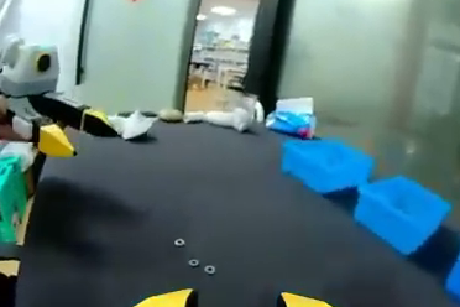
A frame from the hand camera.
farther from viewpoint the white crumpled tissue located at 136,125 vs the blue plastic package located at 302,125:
The blue plastic package
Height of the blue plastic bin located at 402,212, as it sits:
5.2 cm
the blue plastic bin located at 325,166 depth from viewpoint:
40.3 cm
